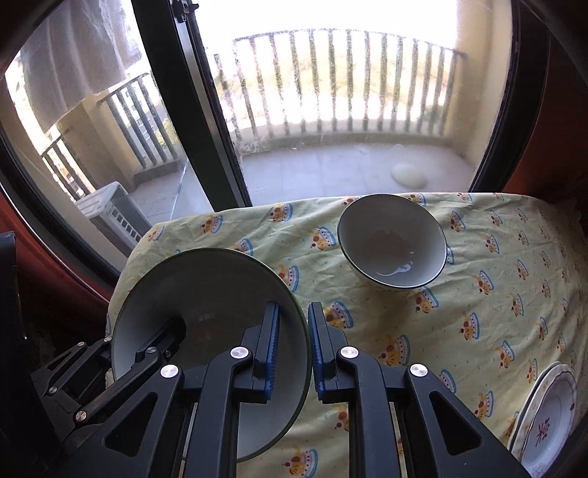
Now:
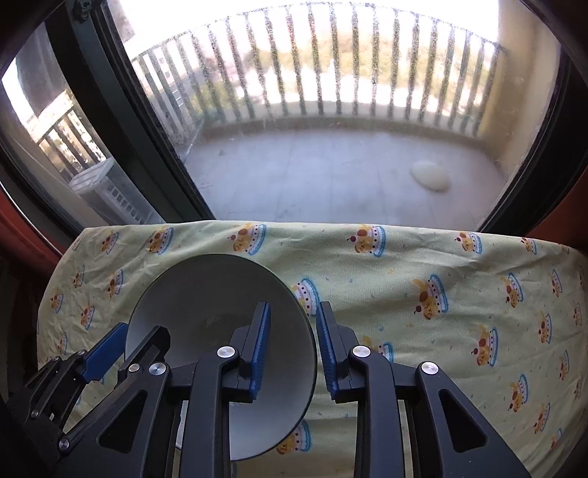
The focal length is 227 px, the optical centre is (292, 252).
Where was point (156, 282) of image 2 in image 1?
[344, 212]
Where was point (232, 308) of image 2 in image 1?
[387, 222]
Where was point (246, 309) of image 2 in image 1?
[395, 220]
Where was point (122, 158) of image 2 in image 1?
[197, 159]
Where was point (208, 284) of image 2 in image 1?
[372, 212]
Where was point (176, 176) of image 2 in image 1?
[236, 180]
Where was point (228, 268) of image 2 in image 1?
[382, 202]
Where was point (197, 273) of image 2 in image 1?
[365, 206]
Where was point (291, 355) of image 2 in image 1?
[429, 227]
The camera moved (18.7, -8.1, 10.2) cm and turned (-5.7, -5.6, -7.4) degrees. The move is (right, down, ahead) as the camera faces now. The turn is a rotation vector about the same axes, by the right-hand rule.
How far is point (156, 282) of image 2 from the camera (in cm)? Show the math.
Same point in image 1: (344, 212)
Lens distortion: too large to triangulate
Estimated depth ~ 13.7 cm
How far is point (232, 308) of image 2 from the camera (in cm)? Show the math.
Same point in image 1: (387, 222)
Lens distortion: too large to triangulate
Estimated depth ~ 14.1 cm
